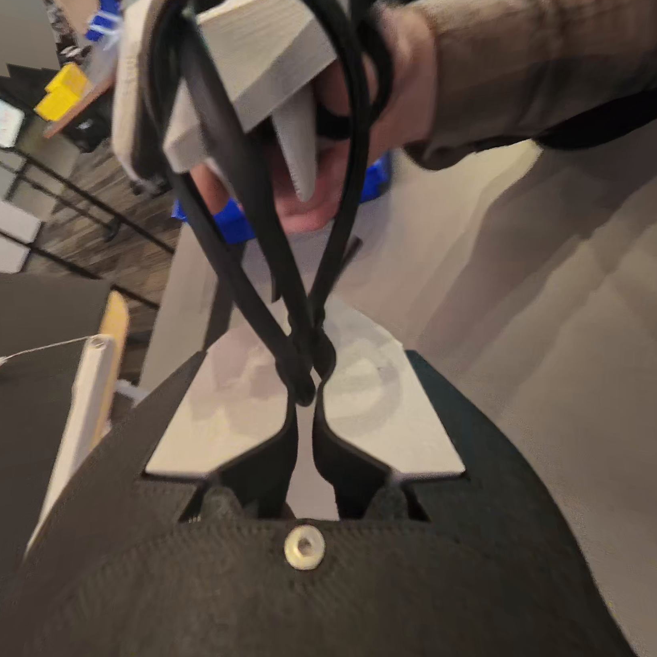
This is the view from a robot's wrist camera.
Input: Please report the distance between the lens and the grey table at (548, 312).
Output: It's roughly 28.7 centimeters from the lens.
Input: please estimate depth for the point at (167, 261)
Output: It's roughly 205.8 centimeters from the lens.
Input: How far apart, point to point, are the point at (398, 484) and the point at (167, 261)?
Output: Roughly 232.2 centimeters in a straight line.
